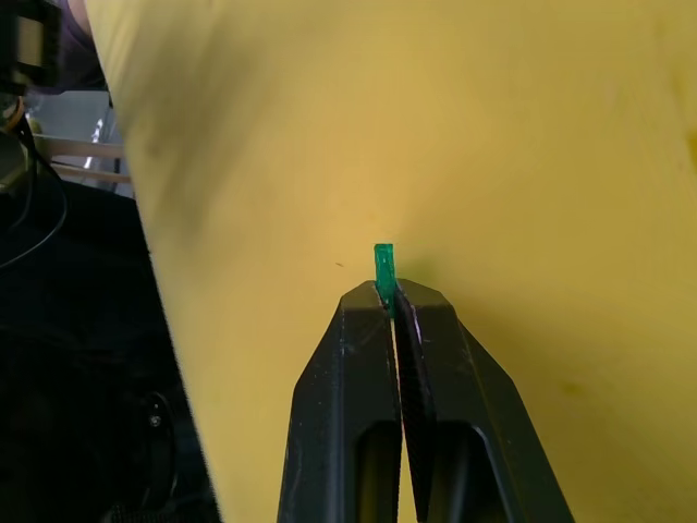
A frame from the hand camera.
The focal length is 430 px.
The distance between the lens and the point at 663,455 is 7 centimetres.
The Euclidean distance from the point at 606,430 to the point at 663,455 measures 1 centimetre.
From the viewpoint of this photo, the point at 184,376 is 20 centimetres away.
The estimated distance from the point at 276,50 to the point at 143,217 is 15 centimetres.
From the viewpoint of this photo, the point at 606,430 is 8 centimetres away.
The distance from the camera to the point at 143,217 is 26 centimetres.
The actual distance between the point at 346,391 and the point at 184,376 is close to 17 centimetres.
In this photo, of the point at 346,391 and the point at 276,50, the one closer to the camera is the point at 346,391.
